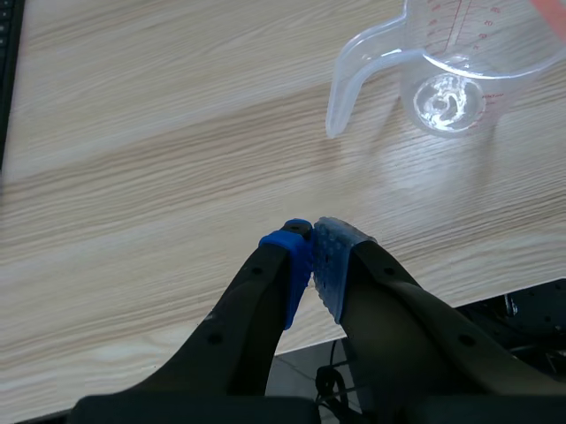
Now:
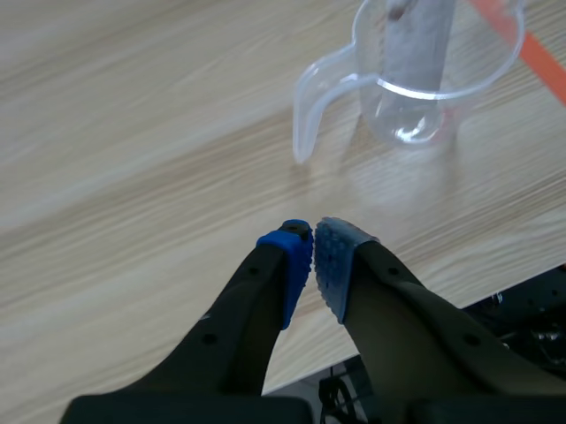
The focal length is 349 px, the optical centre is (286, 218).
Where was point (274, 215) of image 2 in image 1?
[299, 186]
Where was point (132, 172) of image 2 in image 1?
[165, 129]
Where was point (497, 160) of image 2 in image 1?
[535, 158]
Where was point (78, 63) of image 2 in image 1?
[126, 19]
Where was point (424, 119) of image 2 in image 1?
[463, 108]
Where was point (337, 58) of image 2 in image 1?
[385, 30]
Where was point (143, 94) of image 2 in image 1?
[185, 55]
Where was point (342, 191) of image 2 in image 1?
[370, 170]
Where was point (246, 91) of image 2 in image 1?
[286, 62]
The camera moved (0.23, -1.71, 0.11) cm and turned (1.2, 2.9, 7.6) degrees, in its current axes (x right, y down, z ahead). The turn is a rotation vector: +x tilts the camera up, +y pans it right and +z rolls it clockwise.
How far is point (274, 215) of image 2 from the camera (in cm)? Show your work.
Same point in image 1: (299, 186)
Lens distortion: small
With the camera's turn undone = (299, 186) rotated by (-1.2, -2.9, -7.6) degrees = (278, 193)
Parallax in y = 193 − 215 = -22 px
Pixels from centre = 193 − 218 = -25 px
Depth = (focal length × move down − pixels from centre × move ahead) ÷ parallax = (349 × (-1.71) − (-25) × 0.11) ÷ (-22) = (-596.79 − (-2.75)) ÷ (-22) = -594.04 ÷ (-22) = 27.0 cm
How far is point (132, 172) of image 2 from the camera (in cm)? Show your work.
Same point in image 1: (165, 129)
Lens distortion: small
With the camera's turn undone = (165, 129) rotated by (-1.2, -2.9, -7.6) degrees = (135, 153)
Parallax in y = 153 − 172 = -19 px
Pixels from centre = 153 − 218 = -65 px
Depth = (focal length × move down − pixels from centre × move ahead) ÷ parallax = (349 × (-1.71) − (-65) × 0.11) ÷ (-19) = (-596.79 − (-7.15)) ÷ (-19) = -589.64 ÷ (-19) = 31.0 cm
